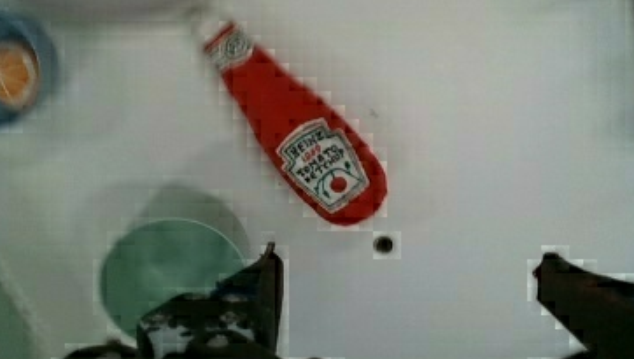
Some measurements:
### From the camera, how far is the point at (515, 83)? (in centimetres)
It's 49.1 cm away.

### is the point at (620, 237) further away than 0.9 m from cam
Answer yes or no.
No.

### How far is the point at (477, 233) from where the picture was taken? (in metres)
Its depth is about 0.474 m.

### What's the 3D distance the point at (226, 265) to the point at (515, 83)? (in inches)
Roughly 12.0 in in a straight line.

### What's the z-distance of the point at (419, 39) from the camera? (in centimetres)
Looks like 47.3 cm.

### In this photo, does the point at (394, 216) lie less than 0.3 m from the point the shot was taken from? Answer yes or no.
No.

